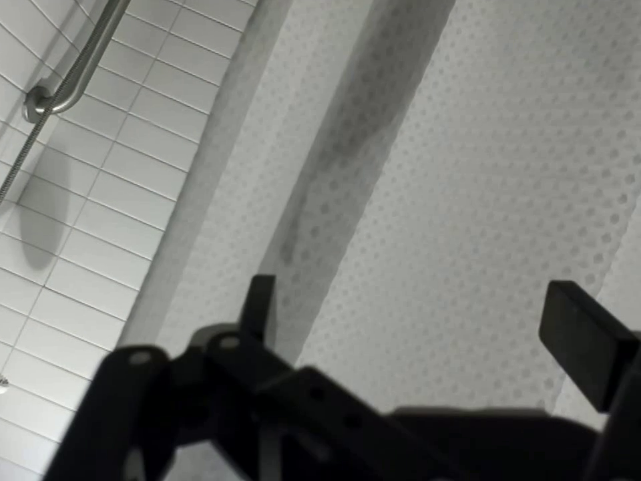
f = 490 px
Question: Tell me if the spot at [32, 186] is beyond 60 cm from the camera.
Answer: Yes.

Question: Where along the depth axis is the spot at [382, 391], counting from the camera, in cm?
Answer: 24.5 cm.

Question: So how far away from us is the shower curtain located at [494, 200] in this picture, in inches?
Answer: 9.2 in.

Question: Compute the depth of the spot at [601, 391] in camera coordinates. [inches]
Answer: 5.1 in.

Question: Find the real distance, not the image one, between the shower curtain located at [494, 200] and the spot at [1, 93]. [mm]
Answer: 1011 mm.

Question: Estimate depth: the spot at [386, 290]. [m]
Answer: 0.261 m.

